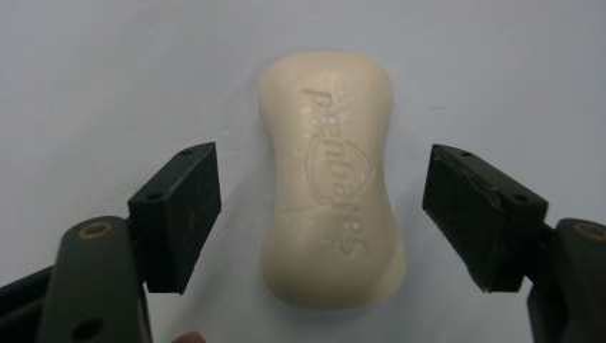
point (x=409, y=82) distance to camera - 14.0 cm
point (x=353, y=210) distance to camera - 9.9 cm
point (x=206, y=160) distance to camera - 9.2 cm
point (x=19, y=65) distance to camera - 13.4 cm
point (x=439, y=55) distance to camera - 14.3 cm
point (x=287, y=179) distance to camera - 10.3 cm
